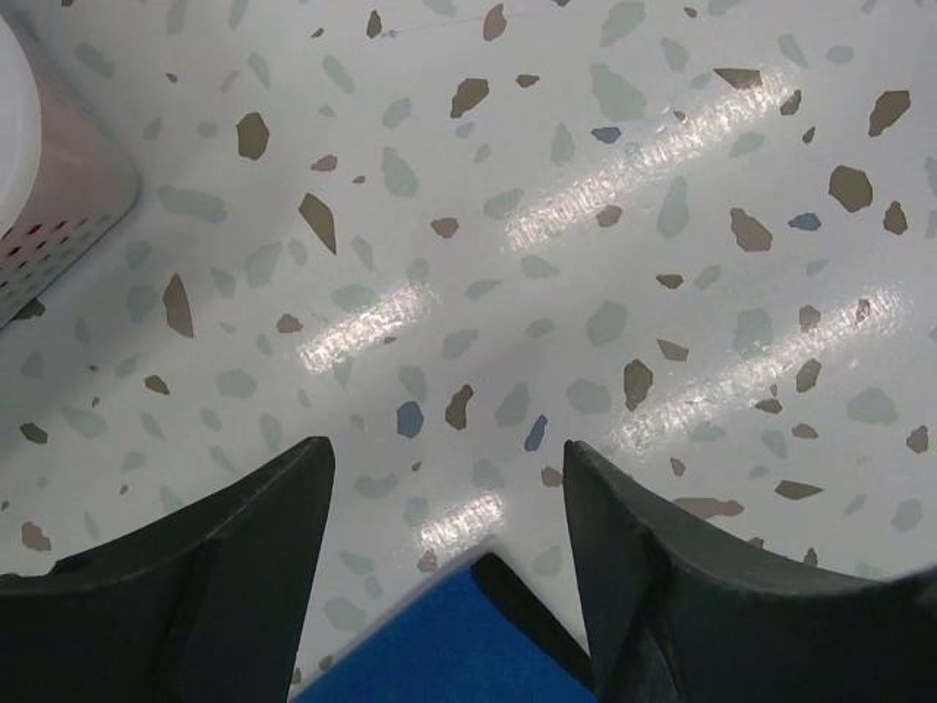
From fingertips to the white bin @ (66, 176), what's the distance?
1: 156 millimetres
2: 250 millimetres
1
